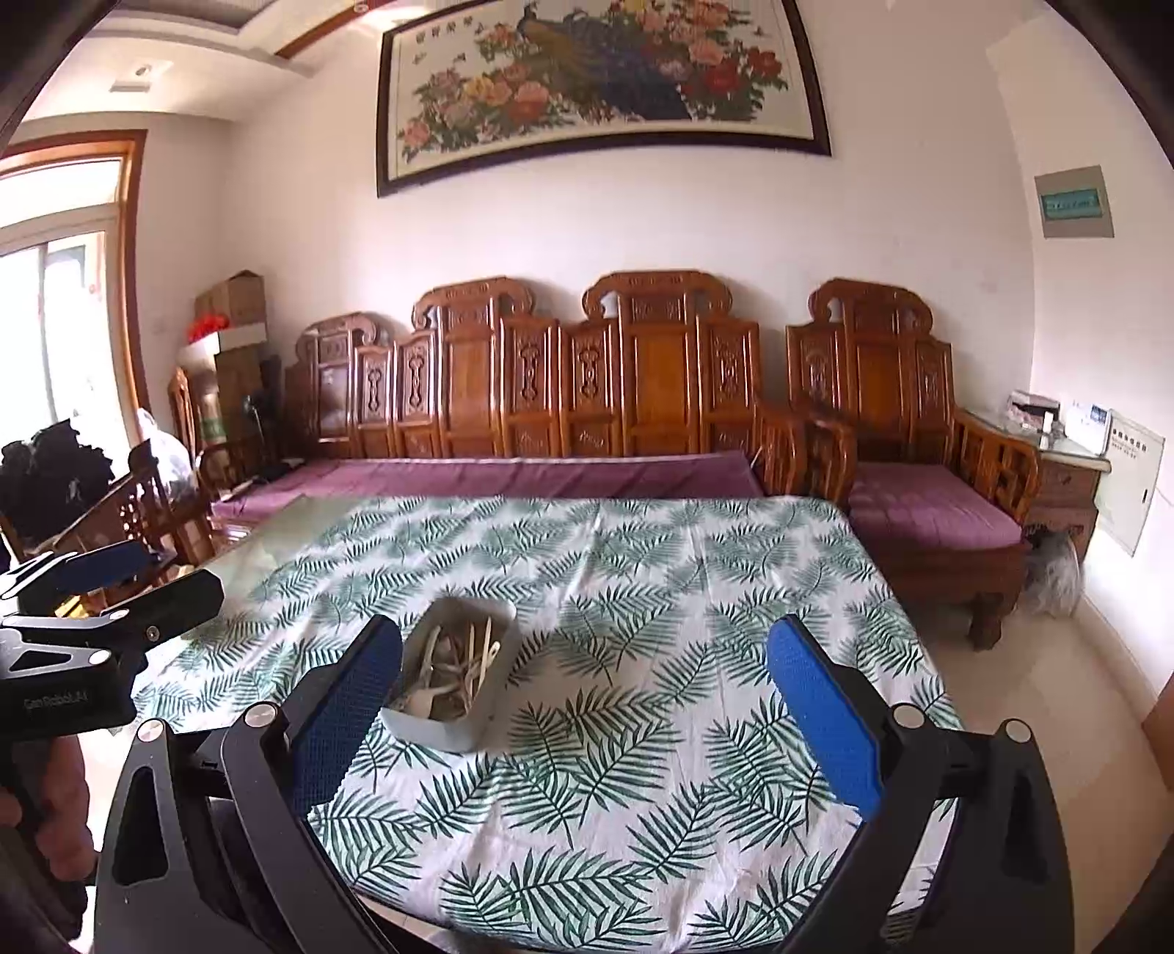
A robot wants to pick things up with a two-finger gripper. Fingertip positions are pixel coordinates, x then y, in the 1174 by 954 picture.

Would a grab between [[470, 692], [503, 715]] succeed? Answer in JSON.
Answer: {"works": true}

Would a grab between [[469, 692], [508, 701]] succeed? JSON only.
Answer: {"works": true}

